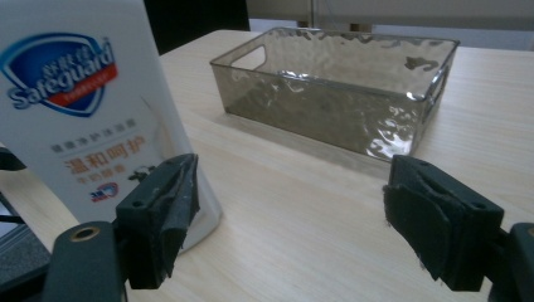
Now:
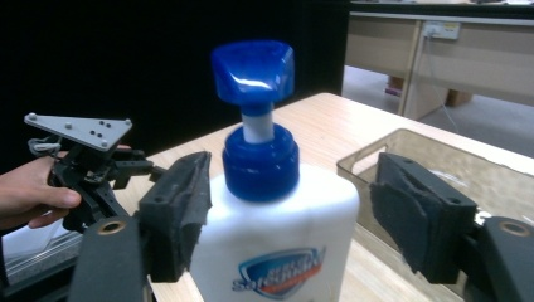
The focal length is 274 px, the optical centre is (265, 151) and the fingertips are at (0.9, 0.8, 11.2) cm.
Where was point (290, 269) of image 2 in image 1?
[71, 67]
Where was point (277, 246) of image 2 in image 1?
[23, 26]
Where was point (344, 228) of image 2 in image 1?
[130, 21]
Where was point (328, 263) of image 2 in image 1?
[124, 66]
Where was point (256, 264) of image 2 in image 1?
[17, 59]
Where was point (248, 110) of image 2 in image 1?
out of view
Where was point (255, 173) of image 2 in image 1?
out of view
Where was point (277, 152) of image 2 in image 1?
out of view
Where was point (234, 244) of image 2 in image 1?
out of view
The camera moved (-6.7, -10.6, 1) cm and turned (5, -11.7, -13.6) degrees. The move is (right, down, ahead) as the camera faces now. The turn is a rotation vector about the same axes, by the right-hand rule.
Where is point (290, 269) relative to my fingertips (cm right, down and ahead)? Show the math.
Match in image 1: (71, 67)
Lens distortion: small
Without the rotation = (71, 67) rotated by (-5, 11.7, 13.6) degrees = (167, 68)
Parallax in y = 68 - 269 = -201 px
Pixels from centre = 68 - 151 = -83 px
Depth = (focal length · move down - pixels from centre · move ahead) / parallax = (274 · (-10.6) - (-83) · 1) / (-201) = (-2904.4 - (-83)) / (-201) = -2821.4 / (-201) = 14.0 cm
Right of the camera = (x - centre x) · depth / focal length = (290 - 265) · 14.0 / 274 = 1.3 cm
Down from the camera = (y - centre y) · depth / focal length = (269 - 151) · 14.0 / 274 = 6.0 cm
From the fingertips = (right, down, depth) - fingertips = (1.3, 6.0, 14.0) - (0.9, 0.8, 11.2) = (0.4, 5.2, 2.8) cm
Between the fingers? no
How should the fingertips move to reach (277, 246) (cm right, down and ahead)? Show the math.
Match in image 1: (23, 26)
Lens distortion: small
Without the rotation = (23, 26) rotated by (-5, 11.7, 13.6) degrees = (141, 29)
Parallax in y = 29 - 246 = -217 px
Pixels from centre = 29 - 151 = -122 px
Depth = (focal length · move down - pixels from centre · move ahead) / parallax = (274 · (-10.6) - (-122) · 1) / (-217) = (-2904.4 - (-122)) / (-217) = -2782.4 / (-217) = 12.8 cm
Right of the camera = (x - centre x) · depth / focal length = (277 - 265) · 12.8 / 274 = 0.6 cm
Down from the camera = (y - centre y) · depth / focal length = (246 - 151) · 12.8 / 274 = 4.4 cm
From the fingertips = (right, down, depth) - fingertips = (0.6, 4.4, 12.8) - (0.9, 0.8, 11.2) = (-0.3, 3.6, 1.6) cm
Between the fingers? no
